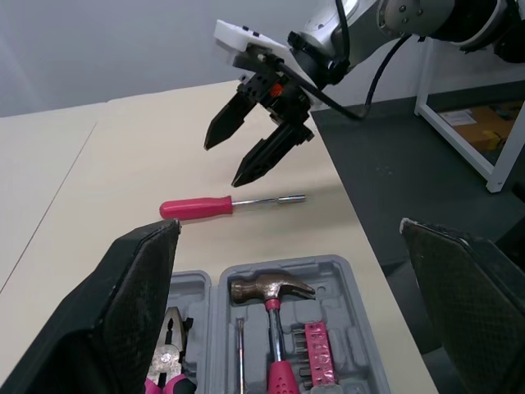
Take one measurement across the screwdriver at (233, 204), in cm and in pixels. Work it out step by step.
True size ≈ 17.0 cm
Edges: (160, 212), (305, 198)
Apparent size = √((305 - 160)² + (212 - 198)²) = 146 px
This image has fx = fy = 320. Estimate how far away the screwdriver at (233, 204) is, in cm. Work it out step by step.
Depth = focal length · true size / apparent size = 320 · 17.0 / 146 = 37.3 cm
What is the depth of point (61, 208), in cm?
42.2
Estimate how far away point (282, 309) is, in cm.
26.6
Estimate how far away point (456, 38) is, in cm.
29.5
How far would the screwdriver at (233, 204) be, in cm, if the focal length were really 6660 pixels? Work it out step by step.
Depth = focal length · true size / apparent size = 6660 · 17.0 / 146 = 775.5 cm
